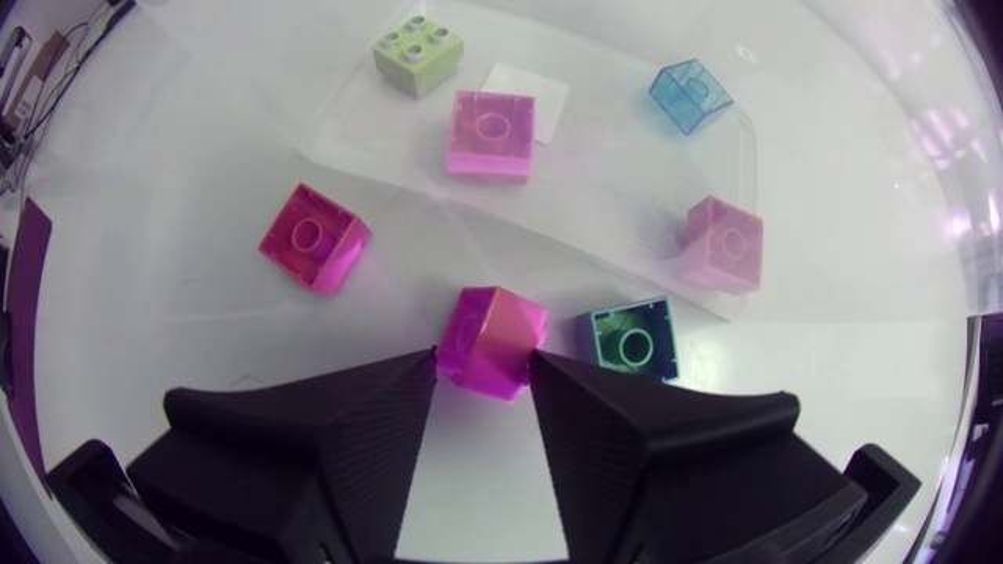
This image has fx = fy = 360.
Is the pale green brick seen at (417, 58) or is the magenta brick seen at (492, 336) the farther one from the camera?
The pale green brick
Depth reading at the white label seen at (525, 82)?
Approx. 6.3 inches
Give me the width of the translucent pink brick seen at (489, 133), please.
Approx. 1.3 inches
